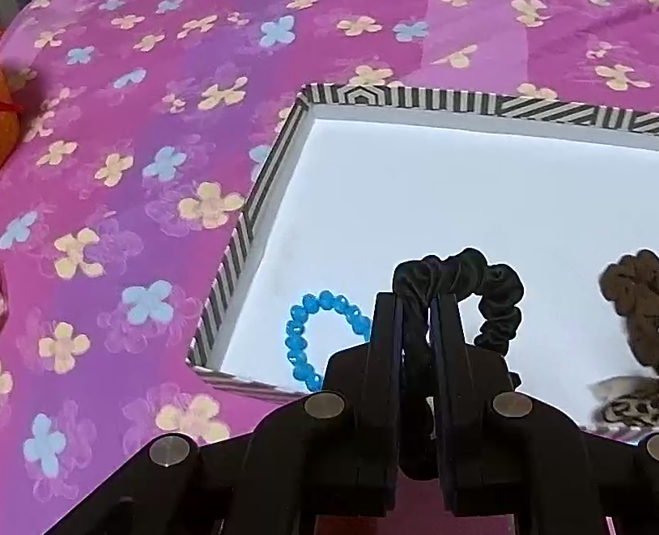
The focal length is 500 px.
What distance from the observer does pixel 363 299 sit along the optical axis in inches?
11.50

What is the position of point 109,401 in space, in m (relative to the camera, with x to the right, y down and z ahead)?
(-0.138, 0.086, 0.283)

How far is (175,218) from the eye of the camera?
35.3 centimetres

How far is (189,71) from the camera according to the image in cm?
46.0

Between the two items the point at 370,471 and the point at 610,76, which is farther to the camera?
the point at 610,76

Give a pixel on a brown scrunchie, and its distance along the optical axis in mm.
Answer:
[648,311], 232 mm

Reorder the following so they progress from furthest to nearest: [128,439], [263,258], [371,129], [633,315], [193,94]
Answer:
1. [193,94]
2. [371,129]
3. [263,258]
4. [128,439]
5. [633,315]

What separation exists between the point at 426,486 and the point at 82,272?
0.891 feet

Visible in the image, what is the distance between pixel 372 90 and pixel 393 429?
1.012ft

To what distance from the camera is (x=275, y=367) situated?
0.911 ft

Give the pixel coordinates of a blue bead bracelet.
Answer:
(308, 335)

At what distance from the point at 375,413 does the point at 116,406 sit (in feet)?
0.822

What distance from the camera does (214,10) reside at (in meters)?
0.532

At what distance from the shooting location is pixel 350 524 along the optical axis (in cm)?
21.4

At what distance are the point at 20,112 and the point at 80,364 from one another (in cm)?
34.6

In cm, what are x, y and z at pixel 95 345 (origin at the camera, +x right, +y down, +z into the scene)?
(-15.7, 5.6, 30.6)

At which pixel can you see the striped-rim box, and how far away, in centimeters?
(523, 112), 32.3 centimeters

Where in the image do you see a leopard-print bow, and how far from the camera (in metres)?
[644, 392], 0.225 metres

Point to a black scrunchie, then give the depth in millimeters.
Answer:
[482,286], 140 millimeters

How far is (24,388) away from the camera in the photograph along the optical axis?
0.969 feet

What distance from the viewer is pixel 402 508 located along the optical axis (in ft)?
0.745

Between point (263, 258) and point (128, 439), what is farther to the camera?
point (263, 258)

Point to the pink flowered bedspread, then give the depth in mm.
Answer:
[133, 84], 460 mm
